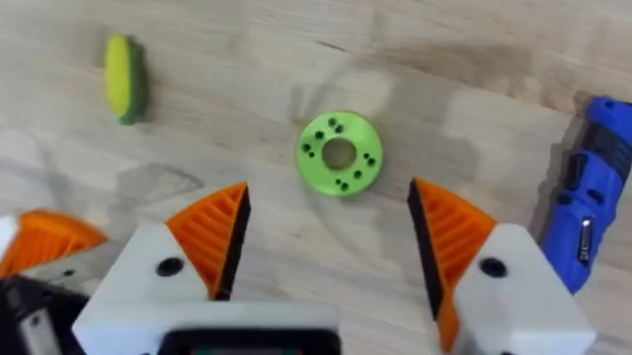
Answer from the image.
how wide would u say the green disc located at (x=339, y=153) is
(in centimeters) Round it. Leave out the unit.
9
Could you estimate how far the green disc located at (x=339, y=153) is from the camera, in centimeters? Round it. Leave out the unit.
39
